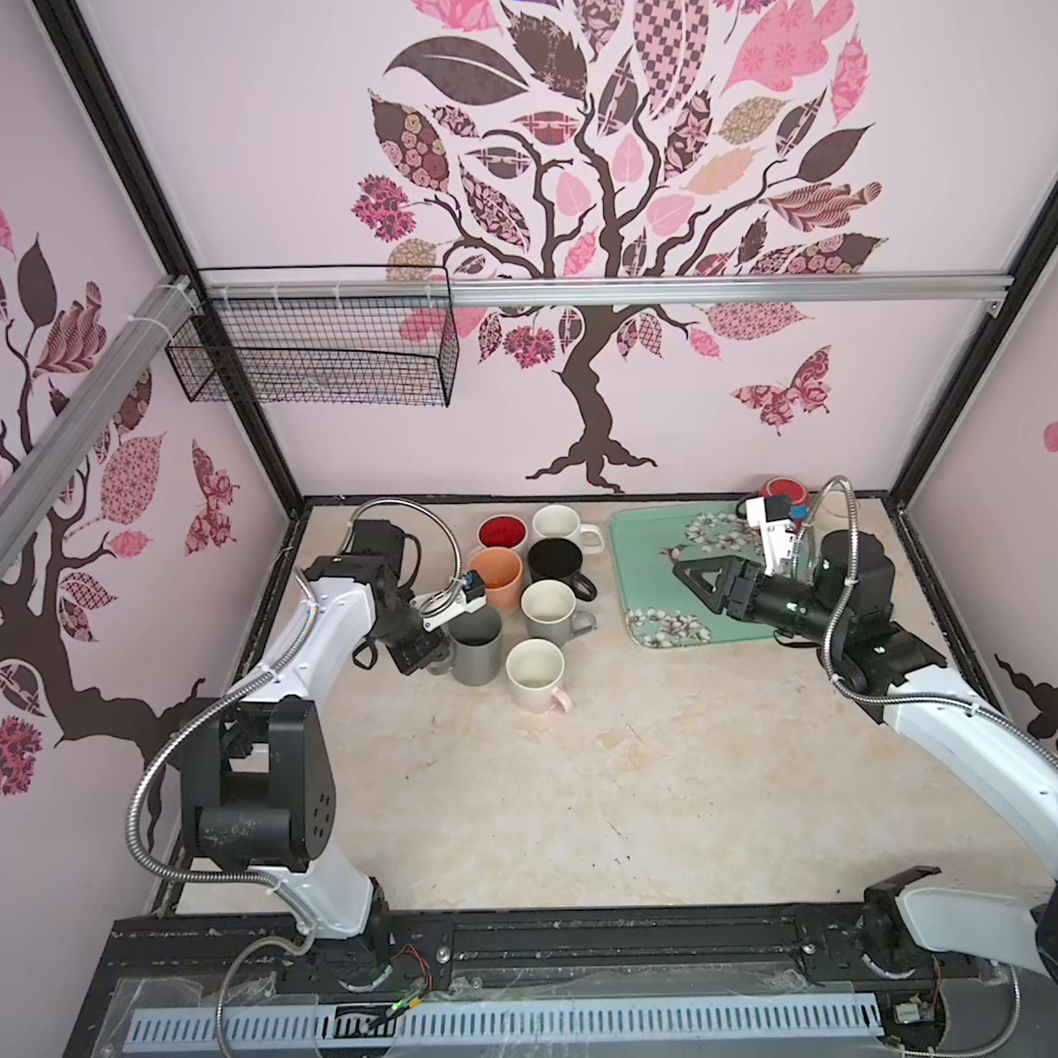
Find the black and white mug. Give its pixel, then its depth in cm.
(549, 559), 101.6 cm
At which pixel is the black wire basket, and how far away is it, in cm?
(388, 333), 96.1 cm
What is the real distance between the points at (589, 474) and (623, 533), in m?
0.149
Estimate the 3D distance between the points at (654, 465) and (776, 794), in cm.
62.8
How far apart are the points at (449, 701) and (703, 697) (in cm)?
38.4
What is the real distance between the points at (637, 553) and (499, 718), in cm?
39.2
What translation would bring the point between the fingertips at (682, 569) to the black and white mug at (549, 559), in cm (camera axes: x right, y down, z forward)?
-16.8, -1.1, 25.0
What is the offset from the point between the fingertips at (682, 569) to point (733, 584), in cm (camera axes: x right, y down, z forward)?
4.0, 1.5, -8.3
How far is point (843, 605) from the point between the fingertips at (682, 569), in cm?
20.6
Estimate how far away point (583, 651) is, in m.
1.021
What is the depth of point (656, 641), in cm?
102.9
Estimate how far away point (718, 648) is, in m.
1.021
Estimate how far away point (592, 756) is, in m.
0.912
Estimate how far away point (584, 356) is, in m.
1.058
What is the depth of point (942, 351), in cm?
107.4
